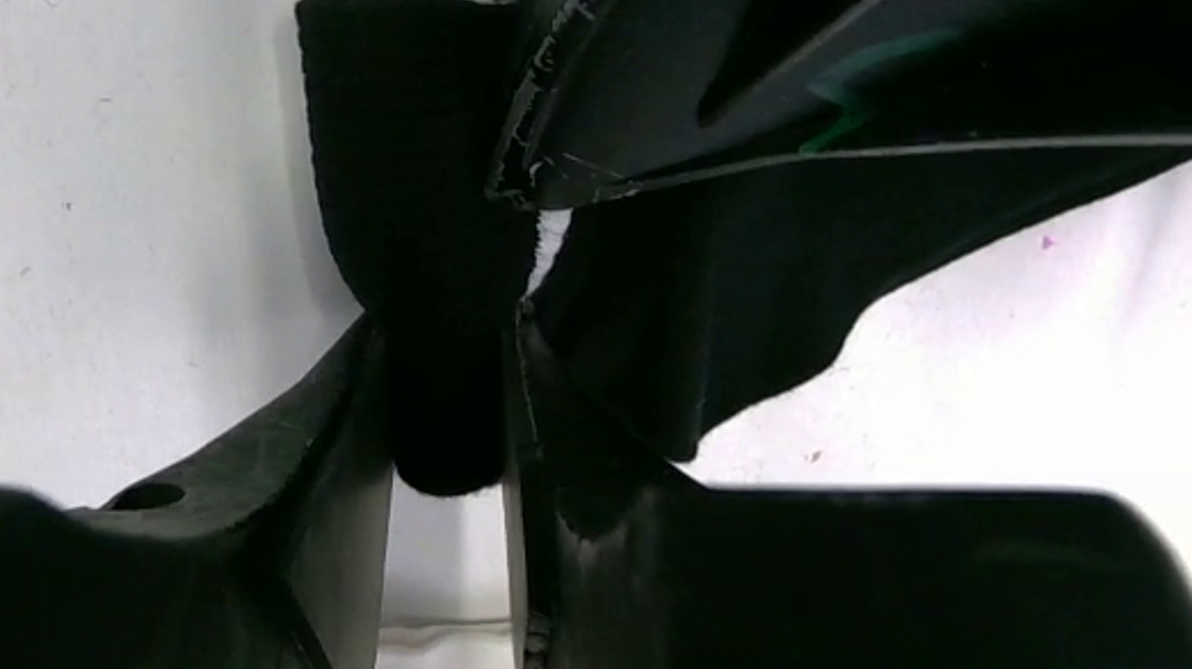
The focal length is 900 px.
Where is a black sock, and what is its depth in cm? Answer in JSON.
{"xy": [419, 245], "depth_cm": 13.2}
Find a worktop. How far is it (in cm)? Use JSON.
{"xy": [30, 83], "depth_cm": 13.2}
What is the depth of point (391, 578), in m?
0.182
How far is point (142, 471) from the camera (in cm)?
16.0
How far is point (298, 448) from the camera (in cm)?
8.8
